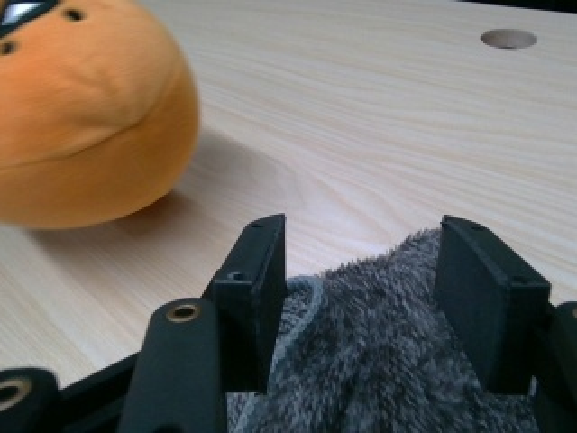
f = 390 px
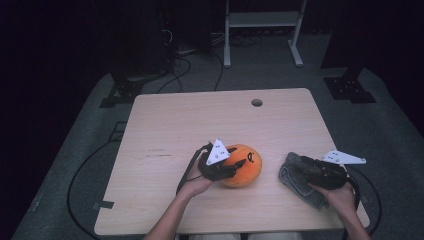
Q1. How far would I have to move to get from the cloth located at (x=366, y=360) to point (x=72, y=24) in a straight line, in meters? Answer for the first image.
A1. about 0.184 meters

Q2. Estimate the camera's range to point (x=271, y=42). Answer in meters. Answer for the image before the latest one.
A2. about 0.425 meters

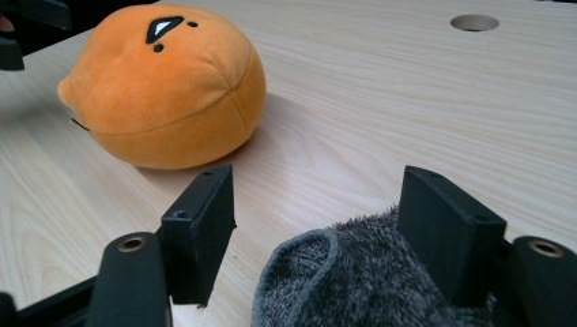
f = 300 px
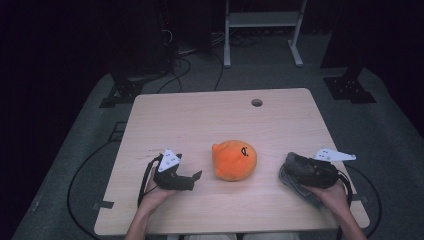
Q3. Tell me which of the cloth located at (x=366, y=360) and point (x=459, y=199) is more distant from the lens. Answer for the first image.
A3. point (x=459, y=199)

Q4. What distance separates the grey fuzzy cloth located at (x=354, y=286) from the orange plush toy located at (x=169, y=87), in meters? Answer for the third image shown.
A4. about 0.143 meters

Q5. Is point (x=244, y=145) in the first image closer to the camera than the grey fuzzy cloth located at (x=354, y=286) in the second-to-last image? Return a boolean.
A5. false

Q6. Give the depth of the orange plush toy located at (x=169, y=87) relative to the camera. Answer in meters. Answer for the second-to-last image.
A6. about 0.170 meters

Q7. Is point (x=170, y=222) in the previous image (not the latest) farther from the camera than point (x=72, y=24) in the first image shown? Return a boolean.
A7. false

